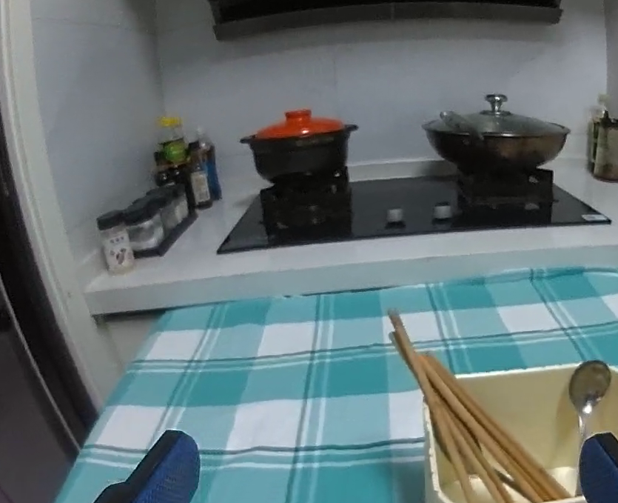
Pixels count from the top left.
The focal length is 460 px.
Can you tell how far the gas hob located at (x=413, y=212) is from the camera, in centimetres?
around 89.2 cm
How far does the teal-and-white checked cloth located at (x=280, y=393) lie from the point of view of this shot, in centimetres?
around 52.1 cm
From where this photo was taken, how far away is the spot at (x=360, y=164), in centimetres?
around 123.4 cm
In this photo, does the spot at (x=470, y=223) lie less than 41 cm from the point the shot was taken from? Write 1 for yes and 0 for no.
0
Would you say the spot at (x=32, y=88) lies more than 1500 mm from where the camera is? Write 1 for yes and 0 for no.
0
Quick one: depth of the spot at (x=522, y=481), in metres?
around 0.266 m
